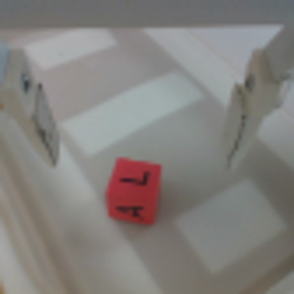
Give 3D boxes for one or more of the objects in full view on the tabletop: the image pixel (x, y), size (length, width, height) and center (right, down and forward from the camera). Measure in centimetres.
1. red letter cube: [134, 190], [3.7, 3.6, 3.7], [-0.8, 3.5, 28.1] cm

